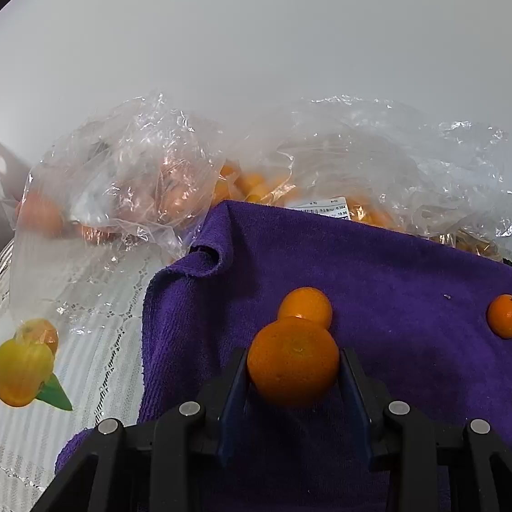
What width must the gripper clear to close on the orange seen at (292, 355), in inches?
1.4 inches

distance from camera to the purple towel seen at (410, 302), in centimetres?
21.6 centimetres

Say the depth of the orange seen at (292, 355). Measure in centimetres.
10.2 centimetres

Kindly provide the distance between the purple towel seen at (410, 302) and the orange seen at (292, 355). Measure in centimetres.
15.0 centimetres

